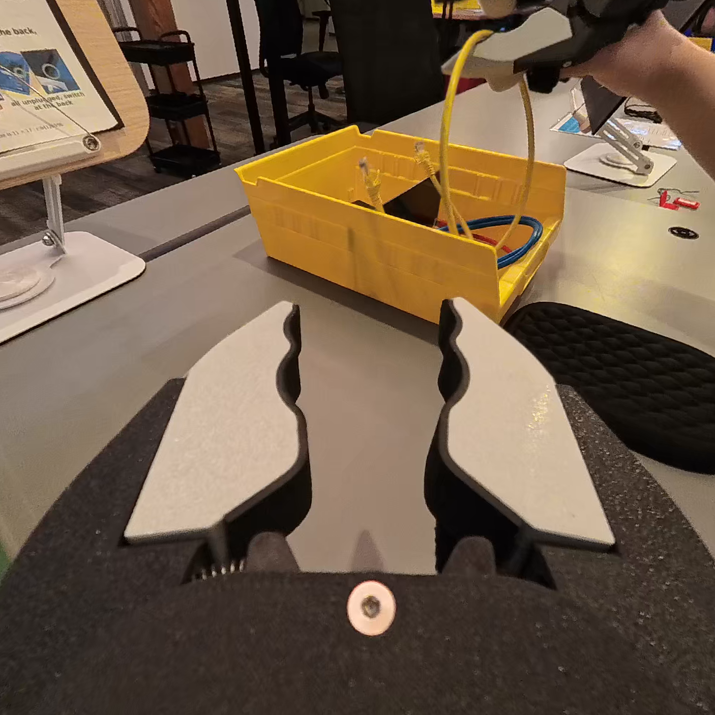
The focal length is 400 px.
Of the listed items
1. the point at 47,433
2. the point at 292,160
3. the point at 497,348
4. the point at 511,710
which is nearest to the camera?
the point at 511,710

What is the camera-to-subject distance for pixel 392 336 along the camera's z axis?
36.7 centimetres

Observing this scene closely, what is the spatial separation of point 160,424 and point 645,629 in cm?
8.5

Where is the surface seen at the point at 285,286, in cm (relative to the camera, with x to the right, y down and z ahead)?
(-7.6, -7.9, 42.7)

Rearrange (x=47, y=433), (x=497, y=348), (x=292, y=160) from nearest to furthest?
(x=497, y=348), (x=47, y=433), (x=292, y=160)

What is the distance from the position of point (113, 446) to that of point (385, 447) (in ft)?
0.726

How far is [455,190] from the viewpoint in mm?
474

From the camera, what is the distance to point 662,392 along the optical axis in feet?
0.949

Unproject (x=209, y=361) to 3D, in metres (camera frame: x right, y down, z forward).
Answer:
(-0.036, 0.000, 0.099)

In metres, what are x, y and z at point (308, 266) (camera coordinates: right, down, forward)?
(-0.053, -0.102, 0.433)

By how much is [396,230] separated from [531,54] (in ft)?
0.520

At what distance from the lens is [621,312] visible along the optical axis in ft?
1.253

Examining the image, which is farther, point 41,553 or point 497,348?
point 497,348

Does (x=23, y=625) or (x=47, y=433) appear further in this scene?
(x=47, y=433)

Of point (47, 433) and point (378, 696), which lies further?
point (47, 433)

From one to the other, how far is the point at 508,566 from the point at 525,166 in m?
0.460

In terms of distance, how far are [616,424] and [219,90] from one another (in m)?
5.533

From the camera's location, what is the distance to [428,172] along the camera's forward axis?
479mm

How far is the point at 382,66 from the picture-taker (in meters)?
1.287

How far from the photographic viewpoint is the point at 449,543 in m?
0.238

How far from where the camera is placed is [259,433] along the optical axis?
8.0cm

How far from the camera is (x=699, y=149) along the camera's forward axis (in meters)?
0.294

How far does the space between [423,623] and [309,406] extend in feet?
0.869
